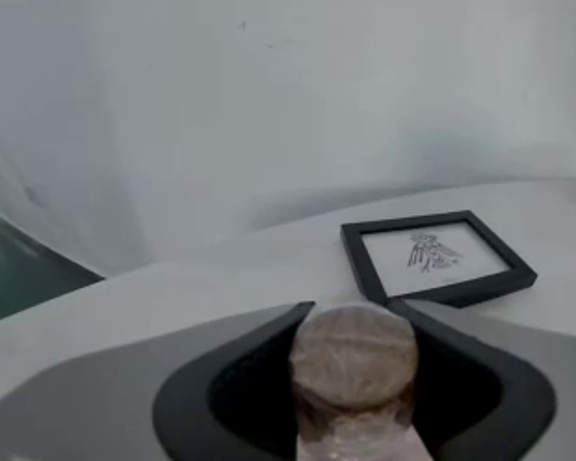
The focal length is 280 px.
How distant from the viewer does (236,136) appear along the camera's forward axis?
55.9cm

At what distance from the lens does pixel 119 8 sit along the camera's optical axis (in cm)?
49.4

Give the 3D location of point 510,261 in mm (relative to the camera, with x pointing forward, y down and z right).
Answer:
(199, 36, 189)

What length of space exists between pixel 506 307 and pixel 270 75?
1.610 feet

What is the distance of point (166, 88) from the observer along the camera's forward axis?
56.0 centimetres

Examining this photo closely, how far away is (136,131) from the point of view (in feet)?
2.168

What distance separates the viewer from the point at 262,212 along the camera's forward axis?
2.121ft

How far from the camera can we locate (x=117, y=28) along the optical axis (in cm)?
52.4

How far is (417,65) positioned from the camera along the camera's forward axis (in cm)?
35.8

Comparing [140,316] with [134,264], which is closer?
[140,316]

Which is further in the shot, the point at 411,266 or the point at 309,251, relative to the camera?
the point at 309,251

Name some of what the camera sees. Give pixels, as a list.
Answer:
- small bottle (355,368)

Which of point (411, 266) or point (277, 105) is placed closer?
point (411, 266)

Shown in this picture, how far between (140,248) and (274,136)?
0.662m

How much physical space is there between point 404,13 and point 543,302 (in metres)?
0.429

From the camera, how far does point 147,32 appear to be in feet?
1.646

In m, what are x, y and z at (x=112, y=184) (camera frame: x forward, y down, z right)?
(0.817, -0.117, -0.538)

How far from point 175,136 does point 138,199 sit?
279 millimetres
